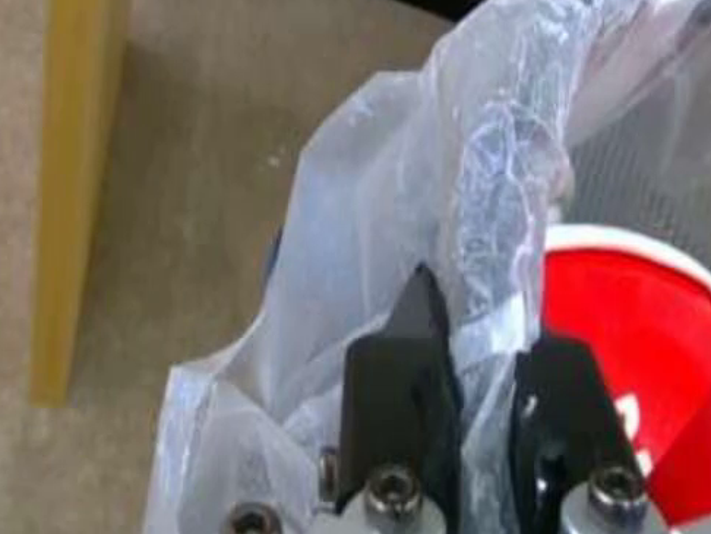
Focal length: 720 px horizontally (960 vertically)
Say the depth of the surface at (606, 274). Report lengths in cm. Leave out the unit. 16.2
i need the depth for the surface at (700, 245)
Report lengths in cm. Leave out the unit. 21.2
what depth is the surface at (638, 271) at
Report lengths in cm. Leave out the unit. 16.1
In terms of depth, which comes first from the camera: the surface at (199, 18) or the surface at (531, 455)? surface at (531, 455)
Can you tell me which is farther away, the surface at (489, 294) or the surface at (619, 119)? surface at (619, 119)
